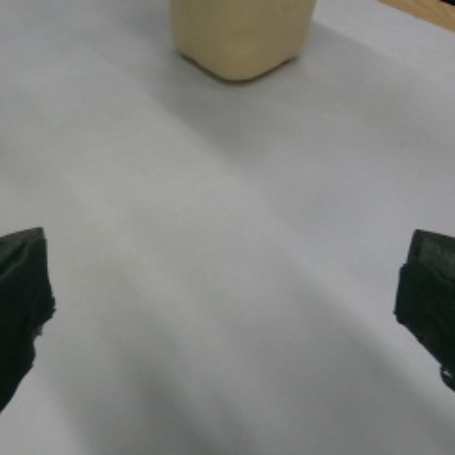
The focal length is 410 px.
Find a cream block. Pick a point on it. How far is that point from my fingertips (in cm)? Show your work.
Where the fingertips would meet: pixel (213, 251), depth ≈ 11.2 cm
Cream block: pixel (239, 35), depth ≈ 26.2 cm
Ahead = object depth − fingertip depth = 26.2 − 11.2 = 15.0 cm
Right of the fingertips ≈ 2.9 cm
Down from the fingertips ≈ -12.9 cm
Straight-line distance = √(ahead² + right² + down²) = √(15.0² + 2.9² + (-12.9)²) = 20.0 cm
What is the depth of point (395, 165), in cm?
24.6
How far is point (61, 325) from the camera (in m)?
0.183
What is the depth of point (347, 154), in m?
0.252
